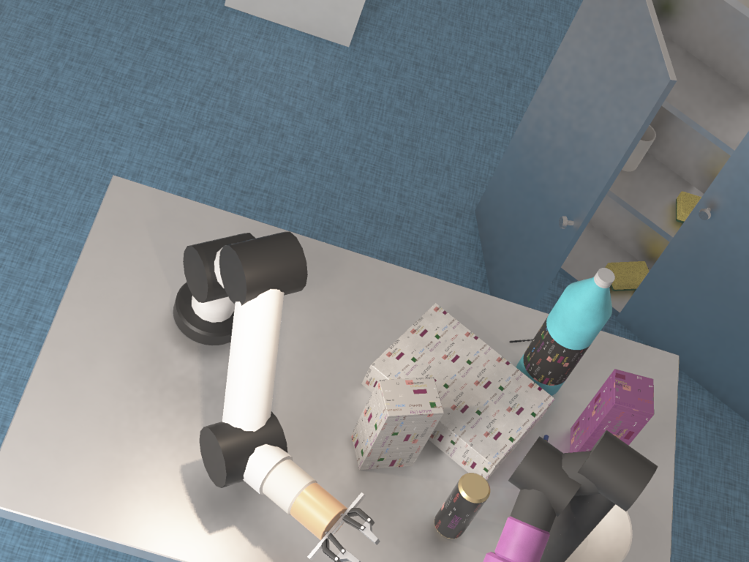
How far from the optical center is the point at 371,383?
93.74 inches

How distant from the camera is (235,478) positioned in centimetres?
210.7

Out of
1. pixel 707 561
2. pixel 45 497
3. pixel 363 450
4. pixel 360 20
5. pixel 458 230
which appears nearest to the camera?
pixel 45 497

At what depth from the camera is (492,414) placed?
2.358 meters

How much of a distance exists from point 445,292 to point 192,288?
1.690ft

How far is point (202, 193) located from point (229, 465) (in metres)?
1.417

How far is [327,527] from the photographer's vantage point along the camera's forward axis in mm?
2054

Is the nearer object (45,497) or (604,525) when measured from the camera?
(45,497)

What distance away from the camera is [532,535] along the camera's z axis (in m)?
1.868

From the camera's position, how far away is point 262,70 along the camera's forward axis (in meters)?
3.707

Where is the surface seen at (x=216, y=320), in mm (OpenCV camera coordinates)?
(-266, 67, 2349)

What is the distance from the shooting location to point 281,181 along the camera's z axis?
349.2 centimetres

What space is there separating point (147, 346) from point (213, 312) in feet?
0.408

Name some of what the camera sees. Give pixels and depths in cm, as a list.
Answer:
- can (462, 505): 217.9 cm
- box (467, 390): 237.4 cm

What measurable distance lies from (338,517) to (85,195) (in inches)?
58.67

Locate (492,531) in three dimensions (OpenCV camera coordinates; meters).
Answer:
(0.195, 0.413, 2.296)

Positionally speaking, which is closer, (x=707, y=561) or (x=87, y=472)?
(x=87, y=472)

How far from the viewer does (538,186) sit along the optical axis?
3.207 meters
